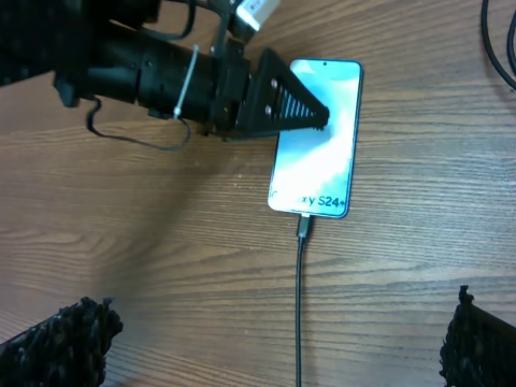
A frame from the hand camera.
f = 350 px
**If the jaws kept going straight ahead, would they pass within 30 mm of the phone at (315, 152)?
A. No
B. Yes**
A

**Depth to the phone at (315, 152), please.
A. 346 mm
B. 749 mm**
A

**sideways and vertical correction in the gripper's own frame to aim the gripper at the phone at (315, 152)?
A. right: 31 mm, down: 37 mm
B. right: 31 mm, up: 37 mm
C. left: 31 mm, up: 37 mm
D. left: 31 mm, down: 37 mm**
A

